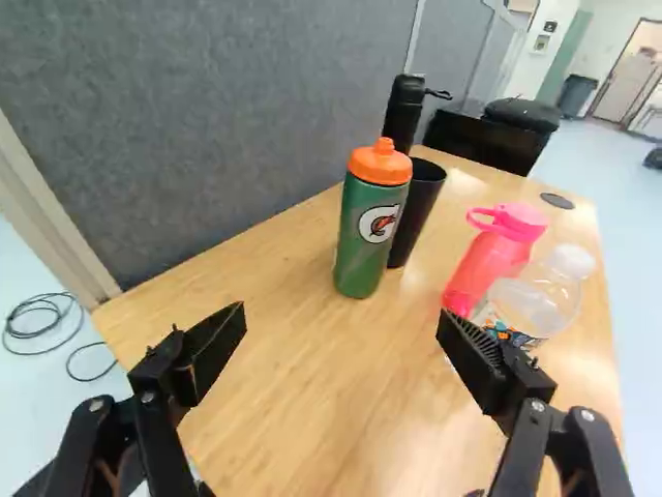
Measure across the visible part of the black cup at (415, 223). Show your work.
Actual span ≈ 16.2 cm
Endpoints: (407, 260), (430, 161)
Span in the image = √((430 - 407)² + (260 - 161)²) = 102 px
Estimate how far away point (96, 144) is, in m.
0.267
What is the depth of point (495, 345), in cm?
13.6
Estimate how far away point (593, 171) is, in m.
3.001
